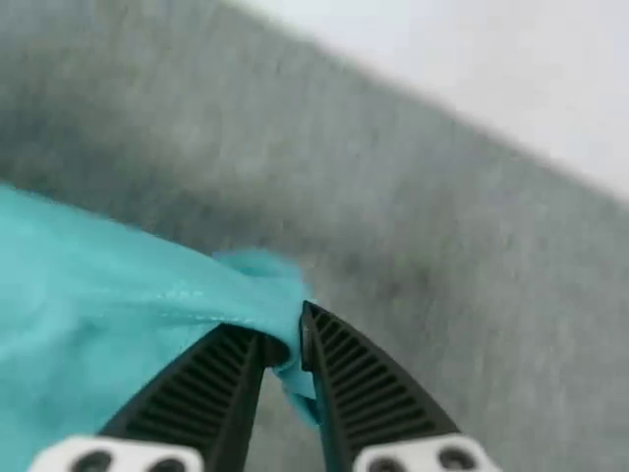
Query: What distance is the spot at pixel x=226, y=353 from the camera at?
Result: approximately 10.5 centimetres
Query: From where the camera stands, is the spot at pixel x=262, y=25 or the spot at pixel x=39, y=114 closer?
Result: the spot at pixel x=39, y=114
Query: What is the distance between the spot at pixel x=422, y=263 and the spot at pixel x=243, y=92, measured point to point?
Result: approximately 16.4 centimetres
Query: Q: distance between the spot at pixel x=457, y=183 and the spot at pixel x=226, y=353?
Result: approximately 26.2 centimetres
